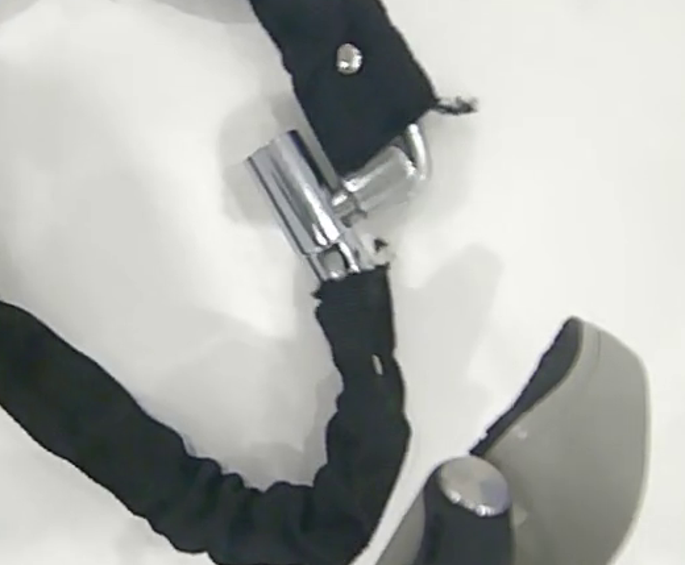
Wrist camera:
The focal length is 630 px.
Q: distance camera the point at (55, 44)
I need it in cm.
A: 19.5 cm
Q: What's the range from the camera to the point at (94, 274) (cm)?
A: 20.7 cm
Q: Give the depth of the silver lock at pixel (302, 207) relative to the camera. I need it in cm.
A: 18.7 cm
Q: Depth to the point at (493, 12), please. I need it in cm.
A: 19.6 cm
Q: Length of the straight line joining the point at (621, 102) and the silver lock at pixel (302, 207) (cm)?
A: 9.2 cm
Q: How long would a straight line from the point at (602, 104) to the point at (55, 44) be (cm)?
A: 16.7 cm
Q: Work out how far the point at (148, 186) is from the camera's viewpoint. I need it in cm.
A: 20.2 cm
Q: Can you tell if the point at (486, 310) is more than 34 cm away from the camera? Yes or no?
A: No
